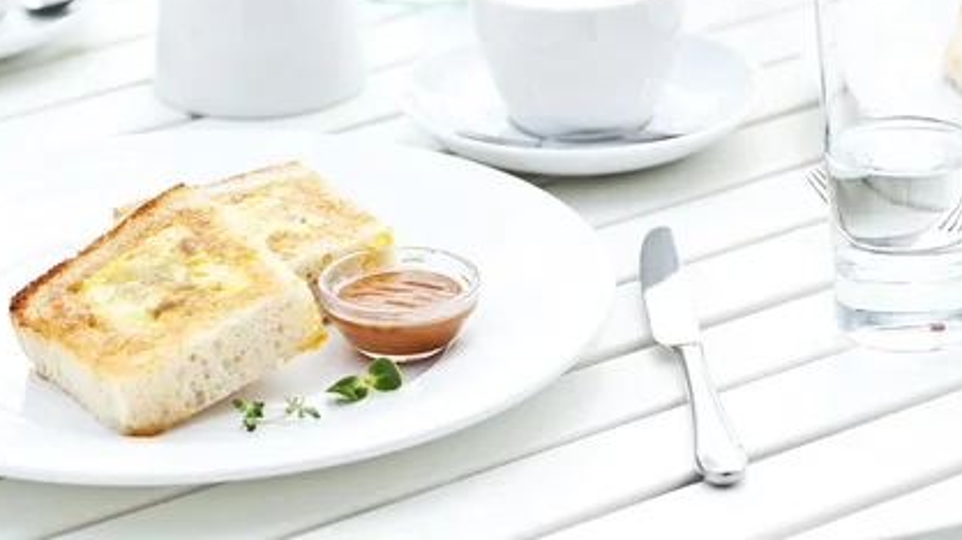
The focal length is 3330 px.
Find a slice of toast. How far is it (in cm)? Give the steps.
Pixel: (164, 315)
Endpoints: (21, 345), (305, 285)
Size in the image = sqrt((305 - 21)^2 + (345 - 285)^2) = 290 px
Physical size: about 10.2 cm
Distance = focal length * physical size / size in the image = 3330 * 10.2 / 290 = 117.1 cm
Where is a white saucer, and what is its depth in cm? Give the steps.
Pixel: (681, 109)
Endpoints: (409, 114), (750, 105)
Size in the image = sqrt((750 - 409)^2 + (114 - 105)^2) = 341 px
Physical size: about 14.7 cm
Distance = focal length * physical size / size in the image = 3330 * 14.7 / 341 = 143.6 cm
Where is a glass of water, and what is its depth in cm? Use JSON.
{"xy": [905, 146], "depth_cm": 120.6}
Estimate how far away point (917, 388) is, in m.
1.19
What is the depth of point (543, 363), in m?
1.17
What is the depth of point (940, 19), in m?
1.19
